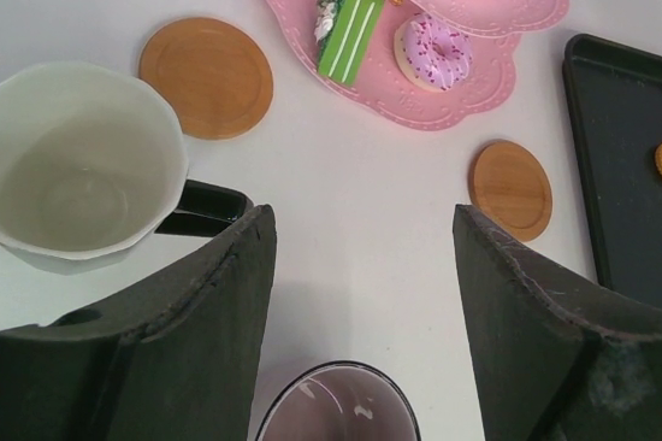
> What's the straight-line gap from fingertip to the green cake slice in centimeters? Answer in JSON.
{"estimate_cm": 25.2}
